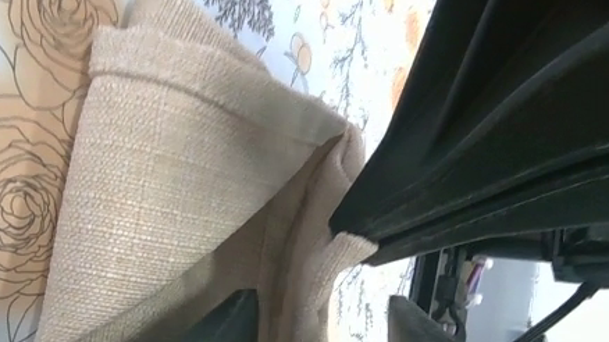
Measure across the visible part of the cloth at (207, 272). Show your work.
Actual size ≈ 6.3 cm
Opposite edges: (50, 271), (335, 274)
Size in pixels = √((335 − 50)² + (274 − 271)²) = 285 px
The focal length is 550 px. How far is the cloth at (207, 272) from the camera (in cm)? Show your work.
Distance from the camera = focal length × actual size / size in pixels = 550 × 6.3 / 285 = 12.2 cm
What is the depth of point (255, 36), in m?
0.17
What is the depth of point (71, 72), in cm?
11.7
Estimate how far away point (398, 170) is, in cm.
12.7
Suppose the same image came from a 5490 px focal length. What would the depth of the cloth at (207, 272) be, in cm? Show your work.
Distance from the camera = focal length × actual size / size in pixels = 5490 × 6.3 / 285 = 121.4 cm
